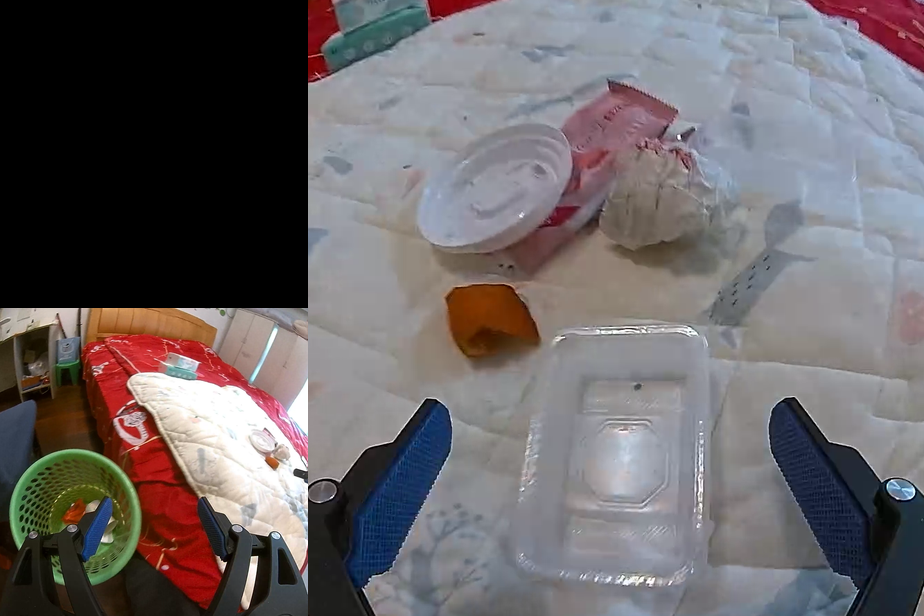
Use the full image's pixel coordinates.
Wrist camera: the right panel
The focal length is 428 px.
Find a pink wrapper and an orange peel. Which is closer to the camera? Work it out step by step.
Pink wrapper: pixel (608, 121), depth ~ 24.4 cm
Orange peel: pixel (489, 325), depth ~ 17.3 cm
Comparison: 17.3 < 24.4
Closer: orange peel
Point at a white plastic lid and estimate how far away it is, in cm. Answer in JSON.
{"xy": [496, 188], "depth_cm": 23.6}
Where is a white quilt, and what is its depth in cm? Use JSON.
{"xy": [884, 204], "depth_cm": 20.6}
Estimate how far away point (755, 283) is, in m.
0.180
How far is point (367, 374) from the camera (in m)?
0.173
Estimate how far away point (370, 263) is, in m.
0.216
